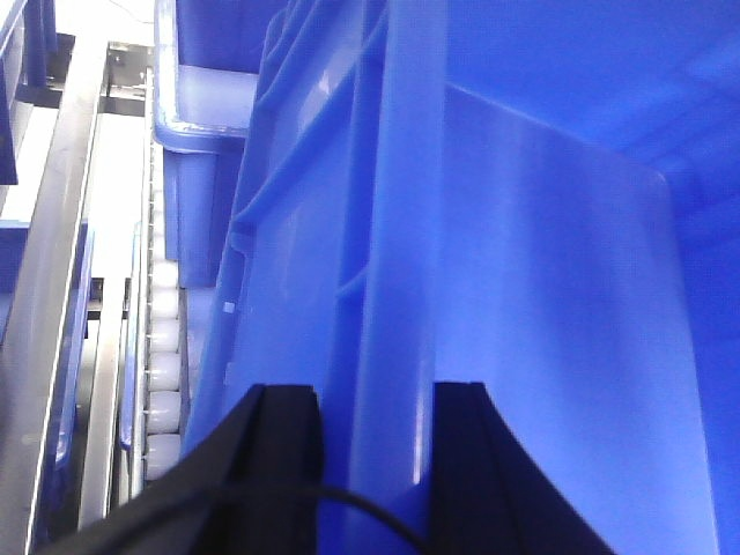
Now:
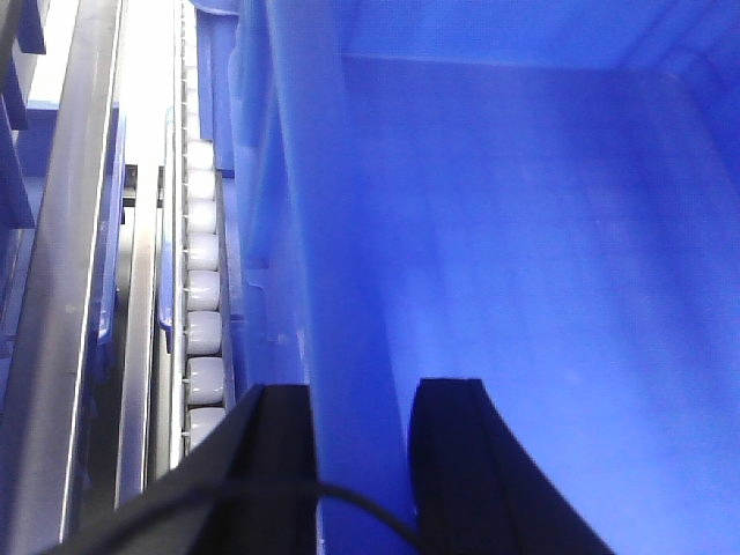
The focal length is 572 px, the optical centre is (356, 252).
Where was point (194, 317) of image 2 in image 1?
[154, 441]
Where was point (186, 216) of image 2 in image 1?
[149, 336]
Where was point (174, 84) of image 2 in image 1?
[141, 208]
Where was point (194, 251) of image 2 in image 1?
[156, 371]
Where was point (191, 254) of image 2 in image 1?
[152, 375]
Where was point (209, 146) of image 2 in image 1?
[174, 265]
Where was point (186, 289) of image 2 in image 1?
[146, 412]
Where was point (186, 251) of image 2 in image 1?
[148, 372]
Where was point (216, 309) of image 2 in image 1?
[177, 431]
